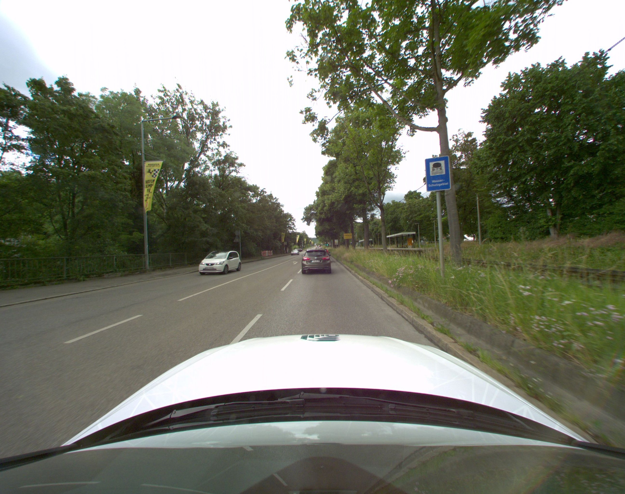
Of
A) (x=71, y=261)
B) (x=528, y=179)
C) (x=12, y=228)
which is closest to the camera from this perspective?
(x=71, y=261)

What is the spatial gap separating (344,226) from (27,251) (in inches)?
1183

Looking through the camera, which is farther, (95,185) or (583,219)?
(583,219)

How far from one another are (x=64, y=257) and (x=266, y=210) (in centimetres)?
3606

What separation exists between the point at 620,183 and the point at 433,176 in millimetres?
17287

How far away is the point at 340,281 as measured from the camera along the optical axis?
10513 mm

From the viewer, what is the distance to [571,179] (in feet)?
48.3

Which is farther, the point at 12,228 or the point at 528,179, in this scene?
the point at 528,179

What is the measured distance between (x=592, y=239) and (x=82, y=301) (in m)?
25.2

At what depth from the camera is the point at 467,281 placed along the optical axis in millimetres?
4309

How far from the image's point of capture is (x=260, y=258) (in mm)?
36433

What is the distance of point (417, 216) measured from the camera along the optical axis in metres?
43.7

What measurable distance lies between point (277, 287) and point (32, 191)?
15.8 m

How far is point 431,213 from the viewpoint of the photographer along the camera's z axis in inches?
1744

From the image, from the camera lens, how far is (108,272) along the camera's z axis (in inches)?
520

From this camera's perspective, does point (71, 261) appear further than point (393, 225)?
No

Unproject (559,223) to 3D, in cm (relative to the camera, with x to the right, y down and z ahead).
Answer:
(1754, -157, 1688)

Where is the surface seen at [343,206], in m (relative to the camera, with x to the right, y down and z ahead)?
(3.08, -4.44, 27.21)

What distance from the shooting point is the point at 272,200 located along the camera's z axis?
2157 inches

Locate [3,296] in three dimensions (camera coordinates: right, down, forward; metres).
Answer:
(-10.32, 1.67, 7.71)

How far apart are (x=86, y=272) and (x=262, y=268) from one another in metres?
9.96

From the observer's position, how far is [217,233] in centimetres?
2840

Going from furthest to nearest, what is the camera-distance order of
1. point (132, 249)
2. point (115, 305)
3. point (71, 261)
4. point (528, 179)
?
point (132, 249)
point (528, 179)
point (71, 261)
point (115, 305)
